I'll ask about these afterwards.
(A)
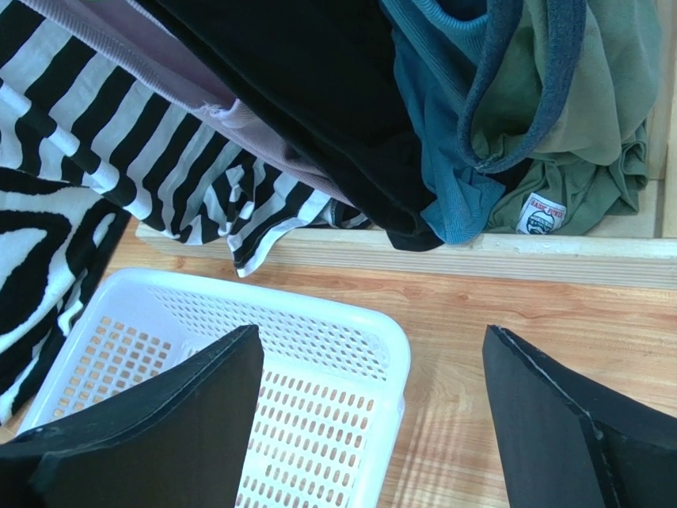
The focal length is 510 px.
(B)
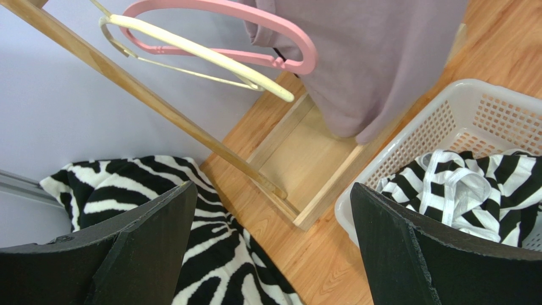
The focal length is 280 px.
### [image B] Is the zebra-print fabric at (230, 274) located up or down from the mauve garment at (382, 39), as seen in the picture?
down

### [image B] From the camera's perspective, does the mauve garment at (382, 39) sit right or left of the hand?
right

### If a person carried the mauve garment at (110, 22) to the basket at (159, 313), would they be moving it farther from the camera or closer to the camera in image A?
farther

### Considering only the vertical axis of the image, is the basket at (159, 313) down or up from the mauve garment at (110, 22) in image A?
down

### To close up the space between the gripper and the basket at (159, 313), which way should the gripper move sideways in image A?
left

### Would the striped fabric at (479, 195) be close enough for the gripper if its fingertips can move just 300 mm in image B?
no

